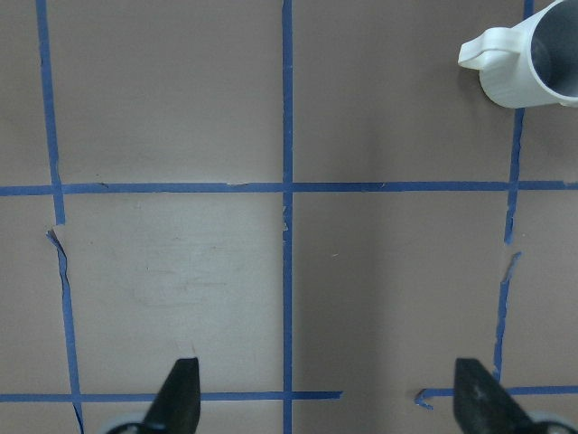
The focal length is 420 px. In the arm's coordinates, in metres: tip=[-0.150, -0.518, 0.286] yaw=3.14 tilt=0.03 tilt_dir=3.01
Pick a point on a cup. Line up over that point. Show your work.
Cup: pixel (522, 74)
Spot straight below the gripper: (297, 241)
Offset right in the picture ≈ 0.186 m
Offset up in the picture ≈ 0.149 m
Picture right, in the arm's axes = (cos(yaw), sin(yaw)) = (cos(3.14), sin(3.14)) = (-1.000, 0.002)
Picture up, in the arm's axes = (-sin(yaw), cos(yaw)) = (-0.002, -1.000)
Move = offset right × picture right + offset up × picture up = 0.186 × (-1.000, 0.002) + 0.149 × (-0.002, -1.000) = (-0.186, -0.149) m
Goal = tip + move = (-0.150, -0.518) + (-0.186, -0.149) = (-0.336, -0.667) m
Length of the move = √((-0.186)² + (-0.149)²) = 0.238 m
Already lined up (within 0.02 m)? 0.238 ≥ 0.02, so no
